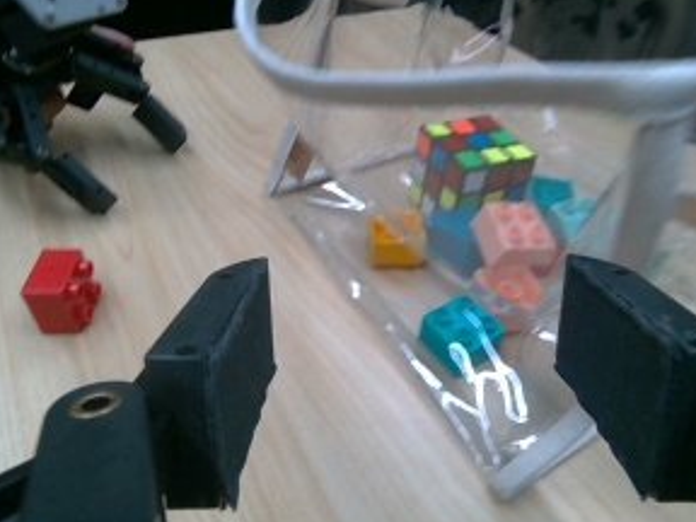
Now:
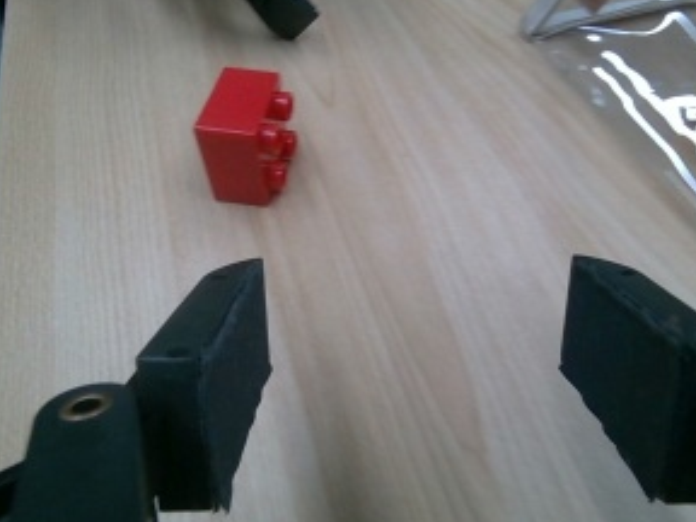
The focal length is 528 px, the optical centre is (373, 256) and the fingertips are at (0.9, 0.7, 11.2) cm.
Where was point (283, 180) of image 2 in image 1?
[91, 315]
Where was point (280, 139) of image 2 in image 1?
[84, 290]
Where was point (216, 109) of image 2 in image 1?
[36, 278]
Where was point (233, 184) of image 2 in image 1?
[54, 323]
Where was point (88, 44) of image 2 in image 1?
out of view
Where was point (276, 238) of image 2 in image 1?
[86, 353]
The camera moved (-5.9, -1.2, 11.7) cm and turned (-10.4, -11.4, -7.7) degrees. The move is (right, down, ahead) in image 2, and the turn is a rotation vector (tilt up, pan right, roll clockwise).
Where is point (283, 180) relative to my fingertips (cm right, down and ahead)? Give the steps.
Same point in image 1: (91, 315)
Lens distortion: small
Corrected for the turn = (91, 315) rotated by (10.4, 11.4, 7.7) degrees = (215, 189)
Shift in x = 215 - 283 = -68 px
Pixels from centre = 215 - 373 = -158 px
Depth = (focal length × move right - pixels from centre × move ahead) / shift = (528 × (-5.9) - (-158) × 11.7) / (-68) = (-3115.2 - (-1848.6)) / (-68) = -1266.6 / (-68) = 18.6 cm
Right of the camera = (x - centre x) × depth / focal length = (283 - 373) × 18.6 / 528 = -3.2 cm
Down from the camera = (y - centre y) × depth / focal length = (180 - 256) × 18.6 / 528 = -2.7 cm
Offset = (right, down, depth) - fingertips = (-3.2, -2.7, 18.6) - (0.9, 0.7, 11.2) = (-4.1, -3.4, 7.4) cm
Between the fingers? no
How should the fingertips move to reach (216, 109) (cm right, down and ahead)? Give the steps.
Same point in image 1: (36, 278)
Lens distortion: small
Corrected for the turn = (36, 278) rotated by (10.4, 11.4, 7.7) degrees = (171, 149)
Shift in x = 171 - 216 = -45 px
Pixels from centre = 171 - 373 = -202 px
Depth = (focal length × move right - pixels from centre × move ahead) / shift = (528 × (-5.9) - (-202) × 11.7) / (-45) = (-3115.2 - (-2363.4)) / (-45) = -751.8 / (-45) = 16.7 cm
Right of the camera = (x - centre x) × depth / focal length = (216 - 373) × 16.7 / 528 = -5.0 cm
Down from the camera = (y - centre y) × depth / focal length = (109 - 256) × 16.7 / 528 = -4.6 cm
Offset = (right, down, depth) - fingertips = (-5.0, -4.6, 16.7) - (0.9, 0.7, 11.2) = (-5.9, -5.3, 5.5) cm
Between the fingers? no
